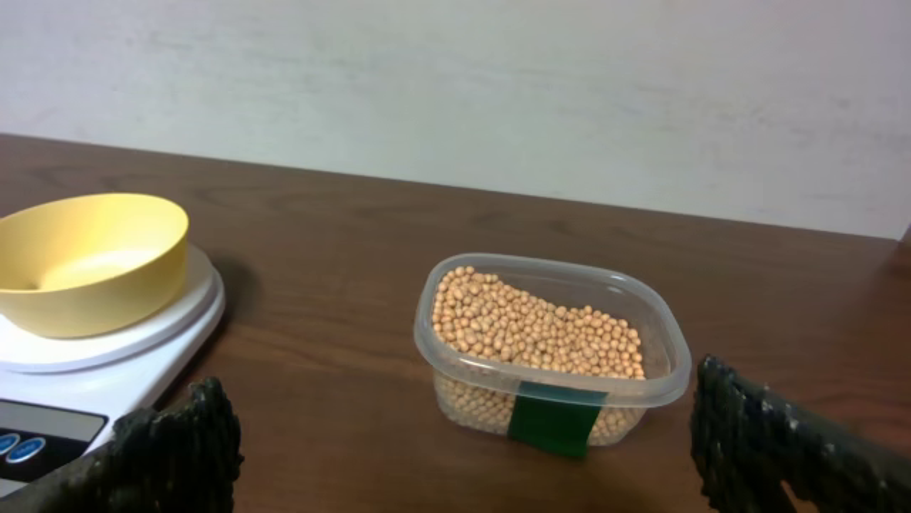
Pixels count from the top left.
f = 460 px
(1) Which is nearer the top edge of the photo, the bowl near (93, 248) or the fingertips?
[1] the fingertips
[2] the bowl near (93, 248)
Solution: [2]
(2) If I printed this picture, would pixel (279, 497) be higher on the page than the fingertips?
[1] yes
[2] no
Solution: [2]
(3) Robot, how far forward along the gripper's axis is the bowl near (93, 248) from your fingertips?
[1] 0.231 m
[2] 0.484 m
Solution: [1]
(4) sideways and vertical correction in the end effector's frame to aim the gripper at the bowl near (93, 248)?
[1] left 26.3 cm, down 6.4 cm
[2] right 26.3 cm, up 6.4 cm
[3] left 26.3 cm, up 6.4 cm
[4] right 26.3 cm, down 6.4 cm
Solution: [1]
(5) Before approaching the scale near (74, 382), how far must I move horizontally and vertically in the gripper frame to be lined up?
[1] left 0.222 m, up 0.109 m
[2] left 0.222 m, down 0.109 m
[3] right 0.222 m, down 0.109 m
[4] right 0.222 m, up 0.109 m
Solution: [2]
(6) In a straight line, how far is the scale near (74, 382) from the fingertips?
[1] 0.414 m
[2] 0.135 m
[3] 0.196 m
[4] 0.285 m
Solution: [4]
